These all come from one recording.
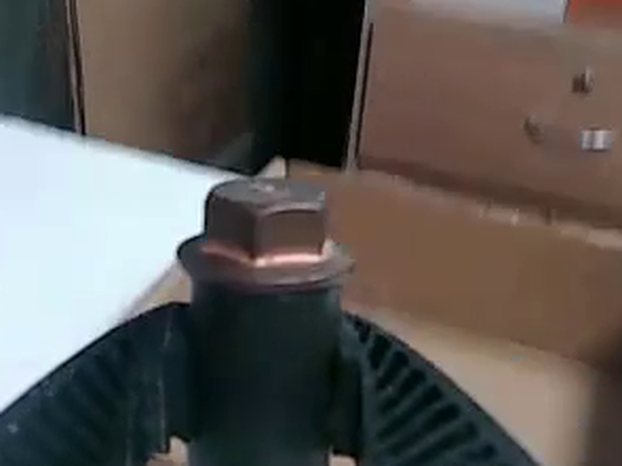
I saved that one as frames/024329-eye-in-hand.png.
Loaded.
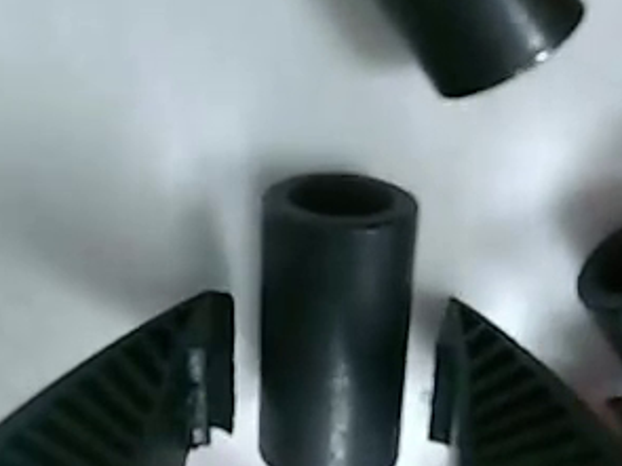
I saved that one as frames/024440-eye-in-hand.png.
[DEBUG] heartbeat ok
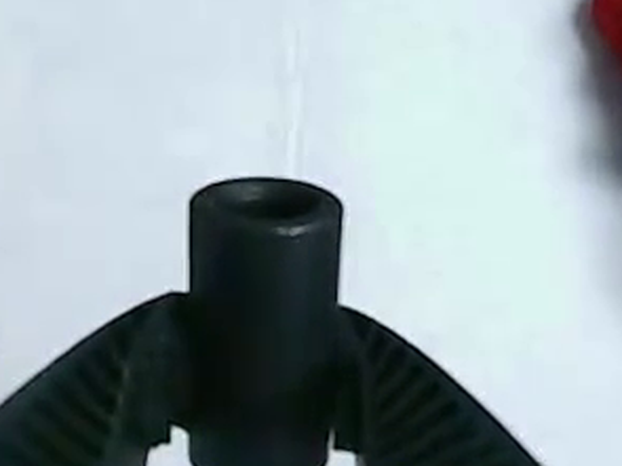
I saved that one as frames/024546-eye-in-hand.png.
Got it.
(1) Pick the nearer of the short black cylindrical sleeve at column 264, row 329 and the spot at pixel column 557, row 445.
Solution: the short black cylindrical sleeve at column 264, row 329
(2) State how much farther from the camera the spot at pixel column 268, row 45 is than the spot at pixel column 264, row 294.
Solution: about 24.0 centimeters
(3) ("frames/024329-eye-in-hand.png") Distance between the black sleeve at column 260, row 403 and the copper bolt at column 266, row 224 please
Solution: about 2.4 centimeters
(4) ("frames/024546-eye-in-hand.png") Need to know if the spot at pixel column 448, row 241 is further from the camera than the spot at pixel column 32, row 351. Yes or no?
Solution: yes
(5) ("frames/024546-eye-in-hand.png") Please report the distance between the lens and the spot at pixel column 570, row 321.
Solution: about 34.7 centimeters
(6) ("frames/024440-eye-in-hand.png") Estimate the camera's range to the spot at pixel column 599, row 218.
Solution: about 11.9 centimeters
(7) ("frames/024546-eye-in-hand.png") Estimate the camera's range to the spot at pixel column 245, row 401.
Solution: about 13.0 centimeters
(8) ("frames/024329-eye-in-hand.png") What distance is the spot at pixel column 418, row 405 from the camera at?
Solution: about 11.3 centimeters
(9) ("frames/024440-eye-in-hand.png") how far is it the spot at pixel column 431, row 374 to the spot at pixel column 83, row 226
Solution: about 5.0 centimeters
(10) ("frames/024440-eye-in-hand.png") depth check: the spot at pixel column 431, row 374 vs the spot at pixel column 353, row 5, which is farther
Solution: the spot at pixel column 431, row 374
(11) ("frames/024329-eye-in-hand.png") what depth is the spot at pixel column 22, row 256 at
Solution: about 38.9 centimeters
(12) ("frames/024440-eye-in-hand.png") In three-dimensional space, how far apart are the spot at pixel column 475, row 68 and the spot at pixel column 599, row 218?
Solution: about 3.4 centimeters
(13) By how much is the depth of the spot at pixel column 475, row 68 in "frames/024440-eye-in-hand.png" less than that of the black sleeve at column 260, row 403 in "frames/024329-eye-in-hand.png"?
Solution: 3.1 centimeters
